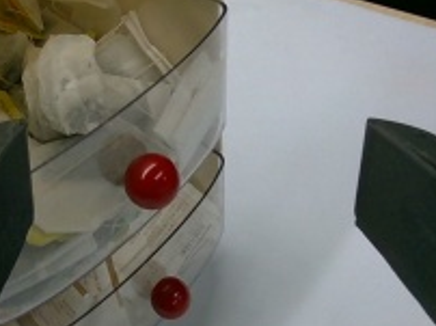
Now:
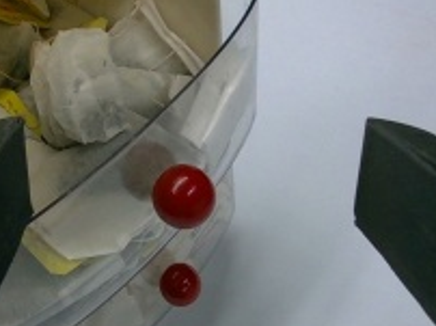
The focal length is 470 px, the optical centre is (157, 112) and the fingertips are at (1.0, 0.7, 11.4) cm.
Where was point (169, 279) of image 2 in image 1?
[160, 292]
